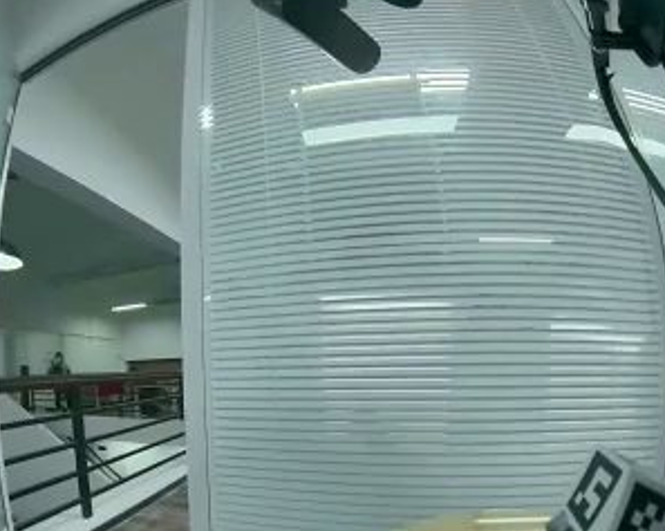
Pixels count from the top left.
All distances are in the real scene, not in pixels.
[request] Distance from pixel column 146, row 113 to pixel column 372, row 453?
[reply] about 285.8 centimeters
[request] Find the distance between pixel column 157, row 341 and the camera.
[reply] about 317.3 centimeters
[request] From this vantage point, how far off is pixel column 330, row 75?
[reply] about 86.6 centimeters
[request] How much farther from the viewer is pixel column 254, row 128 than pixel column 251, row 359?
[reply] about 13.9 centimeters
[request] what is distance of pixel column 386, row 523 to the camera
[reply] about 59.8 centimeters
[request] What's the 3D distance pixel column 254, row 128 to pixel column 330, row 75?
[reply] about 23.4 centimeters
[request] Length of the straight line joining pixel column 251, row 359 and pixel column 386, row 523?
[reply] about 46.8 centimeters
